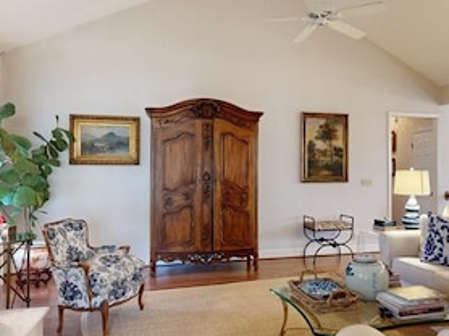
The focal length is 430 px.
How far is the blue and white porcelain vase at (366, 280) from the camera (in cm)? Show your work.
Edge pixels: (343, 277), (389, 277)
Actual size ~ 28.0 cm
Size in the image = 389 - 343 = 46 px
Depth = focal length * actual size / size in the image = 430 * 28.0 / 46 = 261.7 cm
